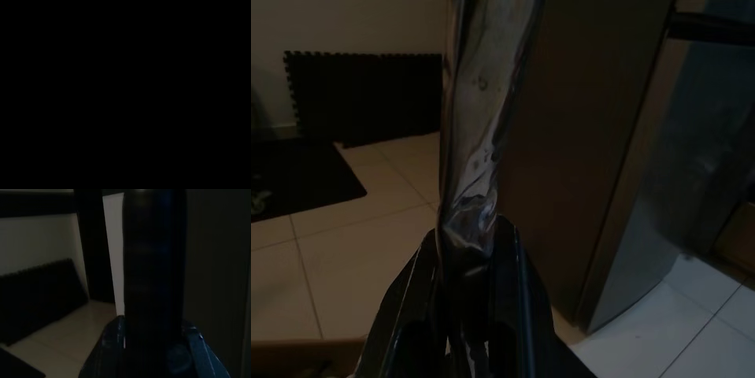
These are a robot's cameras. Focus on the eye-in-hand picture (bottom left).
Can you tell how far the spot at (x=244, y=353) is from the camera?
82.4 centimetres from the camera.

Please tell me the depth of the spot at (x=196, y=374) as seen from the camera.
That's 6.5 centimetres.

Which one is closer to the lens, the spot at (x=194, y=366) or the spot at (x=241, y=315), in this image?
The nearer one is the spot at (x=194, y=366).

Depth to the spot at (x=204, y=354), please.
Depth: 7.2 centimetres.

